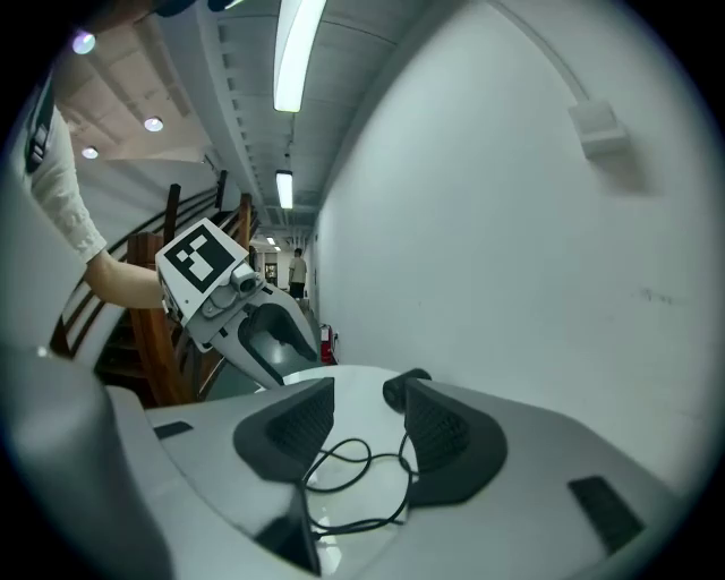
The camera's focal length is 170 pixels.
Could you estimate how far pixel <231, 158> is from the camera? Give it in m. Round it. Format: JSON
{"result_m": 1.36}

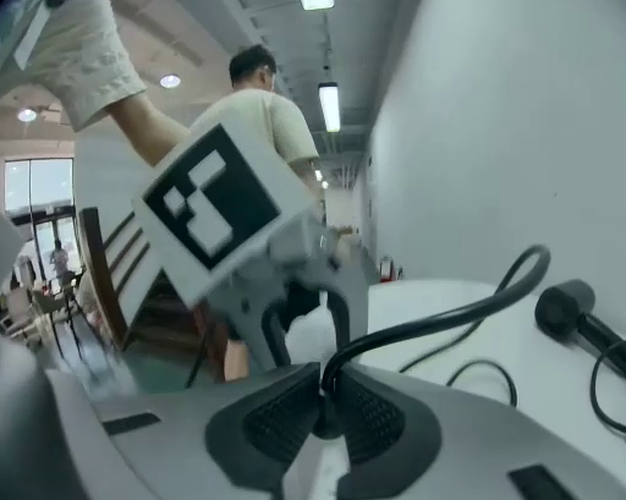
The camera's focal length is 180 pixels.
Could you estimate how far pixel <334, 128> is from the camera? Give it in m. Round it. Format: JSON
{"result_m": 2.80}

